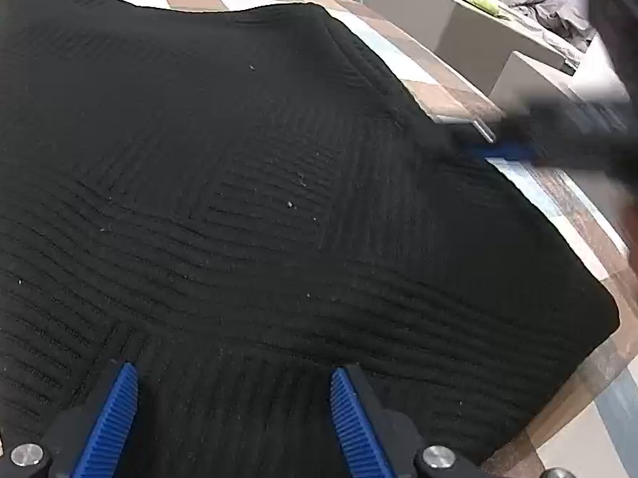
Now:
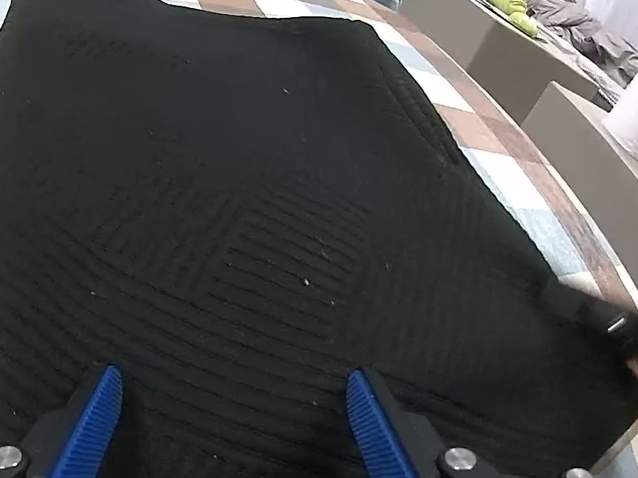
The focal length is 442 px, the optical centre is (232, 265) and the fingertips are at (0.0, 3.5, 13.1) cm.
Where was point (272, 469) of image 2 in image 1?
[276, 359]
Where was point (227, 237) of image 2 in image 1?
[217, 174]
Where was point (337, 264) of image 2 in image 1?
[315, 191]
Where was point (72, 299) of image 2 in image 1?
[86, 236]
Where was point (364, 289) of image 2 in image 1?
[342, 207]
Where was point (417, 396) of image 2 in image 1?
[403, 285]
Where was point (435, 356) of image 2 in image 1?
[414, 252]
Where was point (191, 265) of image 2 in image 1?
[188, 198]
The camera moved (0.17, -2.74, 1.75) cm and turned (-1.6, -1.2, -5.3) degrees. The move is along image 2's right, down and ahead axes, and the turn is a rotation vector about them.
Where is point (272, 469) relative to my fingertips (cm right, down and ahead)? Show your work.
Same point in image 1: (276, 359)
Lens distortion: too large to triangulate
Depth ≈ 11.3 cm
Right of the camera ≈ 1.1 cm
Down from the camera ≈ 5.7 cm
From the fingertips = (right, down, depth) − fingertips = (1.1, 5.7, 11.3) − (0.0, 3.5, 13.1) = (1.1, 2.2, -1.8) cm
Would closing now pinch that exact spot? maybe
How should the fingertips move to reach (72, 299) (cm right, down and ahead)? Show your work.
Same point in image 1: (86, 236)
Lens distortion: small
With the camera's turn undone = (86, 236) rotated by (1.6, 1.2, 5.3) degrees = (100, 211)
Disparity in y = 211 − 299 = -88 px
Pixels from centre = 211 − 265 = -54 px
Depth = (focal length × move down − pixels from centre × move ahead) / disparity = (442 × (-2.74) − (-54) × 1.75) / (-88) = (-1211.08 − (-94.5)) / (-88) = -1116.58 / (-88) = 12.7 cm
Right of the camera ≈ -4.8 cm
Down from the camera ≈ 1.0 cm
From the fingertips = (right, down, depth) − fingertips = (-4.8, 1.0, 12.7) − (0.0, 3.5, 13.1) = (-4.8, -2.5, -0.4) cm
Would closing now pinch that exact spot? no
